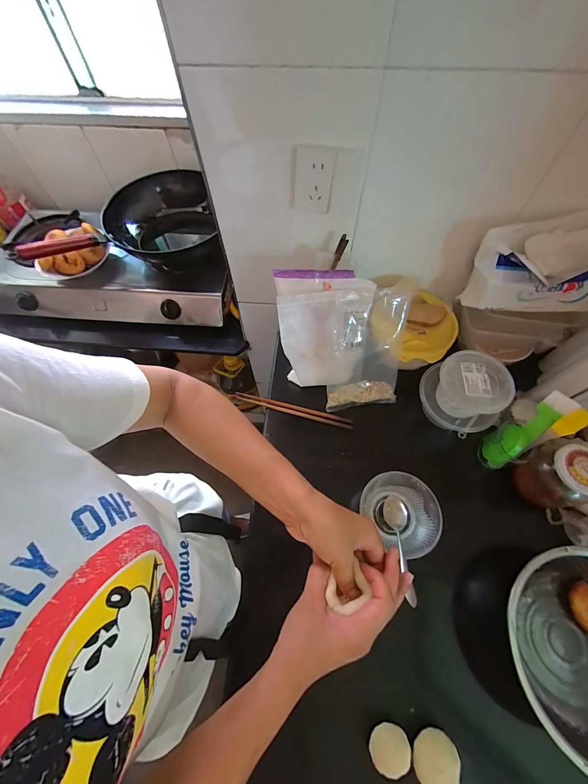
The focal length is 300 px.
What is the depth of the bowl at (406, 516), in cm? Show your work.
Edges: (375, 476), (431, 551)
Real size: about 15.1 cm
Size in pixels = sqrt((431 - 375)^2 + (551 - 476)^2) = 94 px
Distance from the camera = focal length * real size / size in pixels = 300 * 15.1 / 94 = 48.2 cm
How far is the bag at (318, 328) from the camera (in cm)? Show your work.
Edges: (324, 270), (324, 385)
Real size: about 20.1 cm
Size in pixels = 385 - 270 = 115 px
Distance from the camera = focal length * real size / size in pixels = 300 * 20.1 / 115 = 52.4 cm
